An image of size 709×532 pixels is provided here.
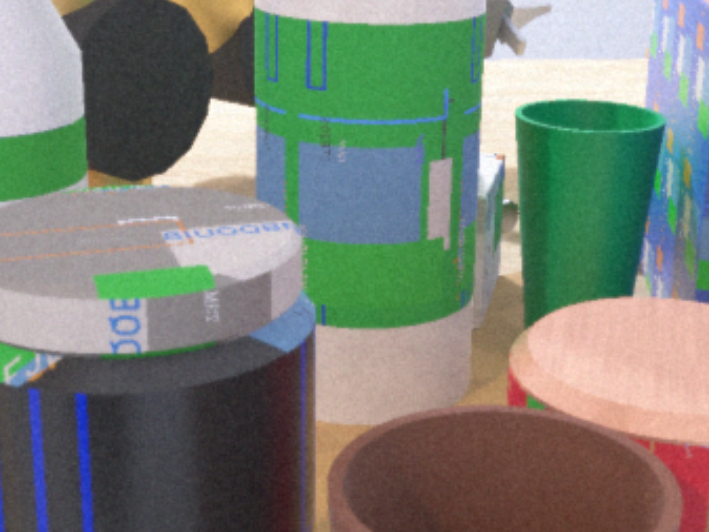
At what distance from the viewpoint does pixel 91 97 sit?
54.2 centimetres

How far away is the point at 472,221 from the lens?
0.491 m

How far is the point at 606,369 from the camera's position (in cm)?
27.4

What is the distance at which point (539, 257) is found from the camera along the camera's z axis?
546 mm

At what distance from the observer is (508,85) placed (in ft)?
3.703

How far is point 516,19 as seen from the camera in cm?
86.4

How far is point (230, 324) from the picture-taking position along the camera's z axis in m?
0.254
